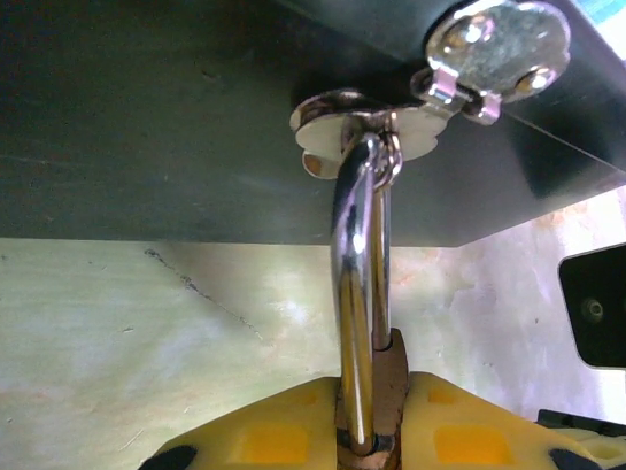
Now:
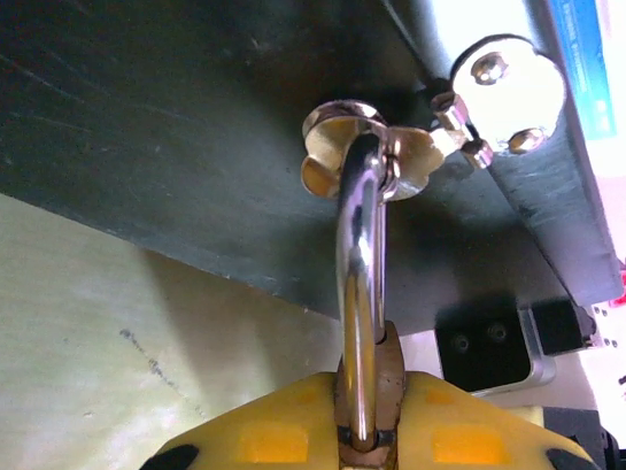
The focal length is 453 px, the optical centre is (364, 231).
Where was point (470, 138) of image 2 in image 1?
moved
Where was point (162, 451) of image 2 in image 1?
on the gripper
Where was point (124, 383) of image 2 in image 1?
[159, 299]
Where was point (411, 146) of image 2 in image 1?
moved
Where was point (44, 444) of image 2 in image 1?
[90, 357]
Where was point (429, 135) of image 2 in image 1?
moved
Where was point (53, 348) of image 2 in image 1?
[78, 272]
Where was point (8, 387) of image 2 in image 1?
[43, 309]
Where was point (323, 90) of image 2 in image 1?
moved
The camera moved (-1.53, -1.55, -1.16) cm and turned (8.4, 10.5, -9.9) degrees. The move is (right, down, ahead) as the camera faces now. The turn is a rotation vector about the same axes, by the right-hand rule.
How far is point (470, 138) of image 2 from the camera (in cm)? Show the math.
Same point in image 1: it moved, so can't triangulate
Estimated depth ≈ 6.8 cm
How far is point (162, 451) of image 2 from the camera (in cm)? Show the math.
Same point in image 1: it moves with the camera, so can't triangulate
Estimated depth ≈ 6.3 cm
